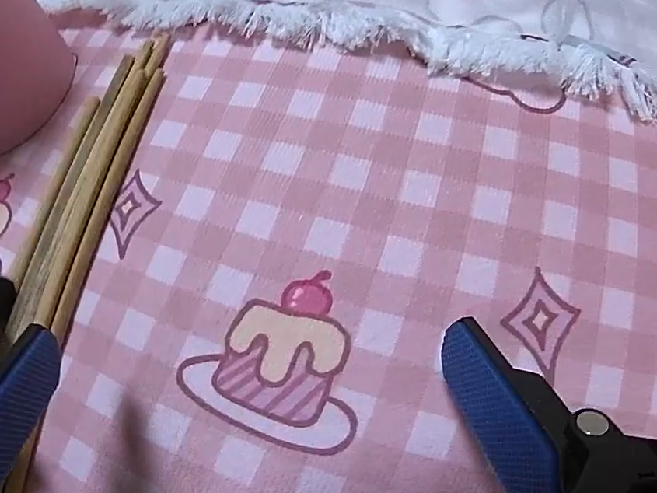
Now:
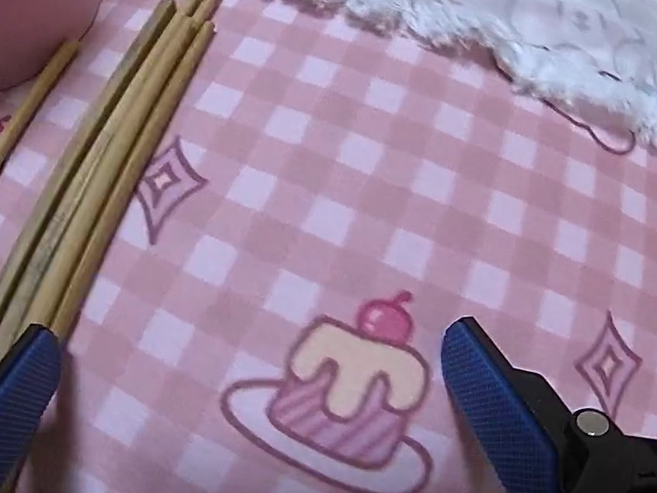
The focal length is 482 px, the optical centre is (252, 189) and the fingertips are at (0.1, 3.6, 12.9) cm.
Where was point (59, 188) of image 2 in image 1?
[50, 225]
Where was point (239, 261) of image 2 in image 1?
[187, 263]
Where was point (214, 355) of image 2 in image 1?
[171, 340]
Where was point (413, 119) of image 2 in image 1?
[330, 120]
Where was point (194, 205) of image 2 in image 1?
[151, 223]
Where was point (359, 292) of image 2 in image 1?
[284, 276]
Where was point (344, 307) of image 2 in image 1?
[272, 290]
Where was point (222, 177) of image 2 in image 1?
[172, 197]
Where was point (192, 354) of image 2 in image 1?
[154, 340]
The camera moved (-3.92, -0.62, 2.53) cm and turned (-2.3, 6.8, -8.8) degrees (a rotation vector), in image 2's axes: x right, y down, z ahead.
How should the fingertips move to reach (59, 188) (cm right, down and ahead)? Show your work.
Same point in image 1: (50, 225)
Lens distortion: too large to triangulate
Depth by eye ≈ 13.8 cm
Right of the camera ≈ -5.9 cm
Down from the camera ≈ 0.0 cm
Offset = (right, down, depth) − fingertips = (-5.9, 0.0, 13.8) − (0.1, 3.6, 12.9) = (-6.0, -3.6, 0.9) cm
Between the fingers? no
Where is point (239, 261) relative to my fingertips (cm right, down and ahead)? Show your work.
Same point in image 1: (187, 263)
Lens distortion: small
Corrected for the turn = (187, 263) rotated by (2.3, -6.8, 8.8) degrees = (119, 229)
Disparity in x = 119 − 239 = -120 px
Pixels from centre = 119 − 252 = -133 px
Depth = (focal length × move right − pixels from centre × move ahead) / disparity = (482 × (-3.92) − (-133) × 2.53) / (-120) = (-1889.44 − (-336.49)) / (-120) = -1552.95 / (-120) = 12.9 cm
Right of the camera = (x − centre x) × depth / focal length = (239 − 252) × 12.9 / 482 = -0.3 cm
Down from the camera = (y − centre y) × depth / focal length = (261 − 189) × 12.9 / 482 = 1.9 cm
Offset = (right, down, depth) − fingertips = (-0.3, 1.9, 12.9) − (0.1, 3.6, 12.9) = (-0.4, -1.7, 0.0) cm
Between the fingers? maybe
